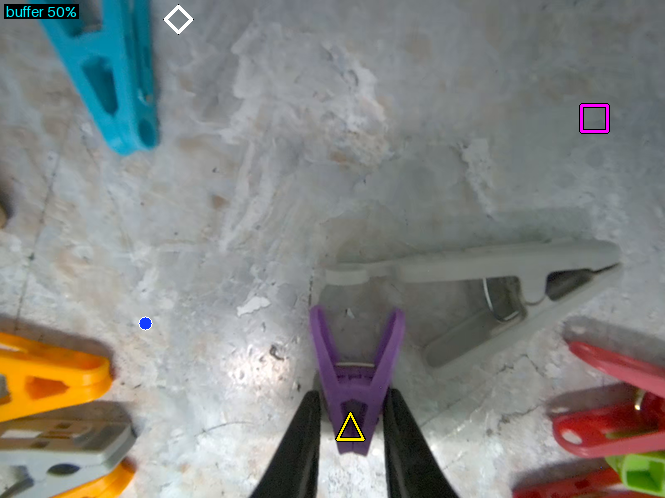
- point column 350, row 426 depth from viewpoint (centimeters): 9.3
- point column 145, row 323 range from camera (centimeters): 9.6
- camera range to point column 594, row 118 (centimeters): 7.6
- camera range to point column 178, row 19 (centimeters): 7.9
